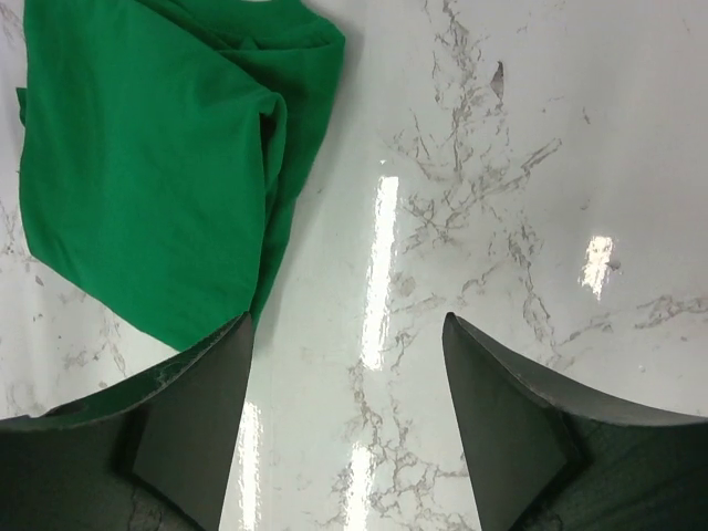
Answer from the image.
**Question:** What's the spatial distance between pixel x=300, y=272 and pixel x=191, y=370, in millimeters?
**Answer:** 158 mm

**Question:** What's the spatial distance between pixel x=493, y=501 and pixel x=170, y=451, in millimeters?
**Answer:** 72 mm

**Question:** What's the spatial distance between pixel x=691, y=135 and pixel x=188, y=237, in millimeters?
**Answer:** 230 mm

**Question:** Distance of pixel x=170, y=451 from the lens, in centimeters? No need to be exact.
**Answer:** 8 cm

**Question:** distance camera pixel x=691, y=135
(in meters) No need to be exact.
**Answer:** 0.16 m

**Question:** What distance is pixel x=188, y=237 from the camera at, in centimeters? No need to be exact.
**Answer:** 23 cm

